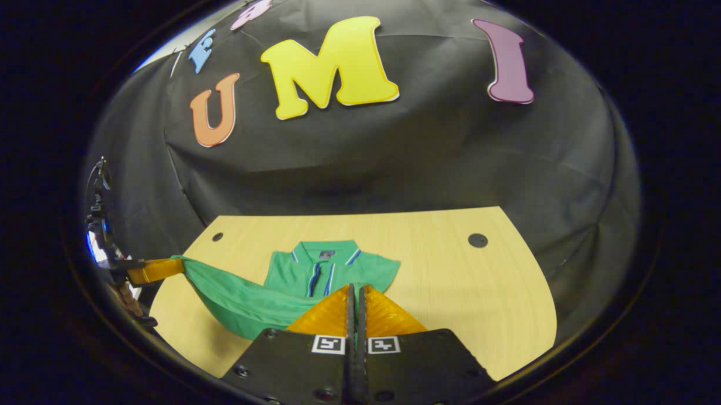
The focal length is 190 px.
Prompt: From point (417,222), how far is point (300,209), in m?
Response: ~0.41 m

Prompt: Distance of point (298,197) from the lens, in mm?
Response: ~619 mm

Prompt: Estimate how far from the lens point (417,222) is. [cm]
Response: ~50 cm

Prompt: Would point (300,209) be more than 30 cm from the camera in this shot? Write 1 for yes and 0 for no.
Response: 1

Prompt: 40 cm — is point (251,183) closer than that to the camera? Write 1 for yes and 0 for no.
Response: 0

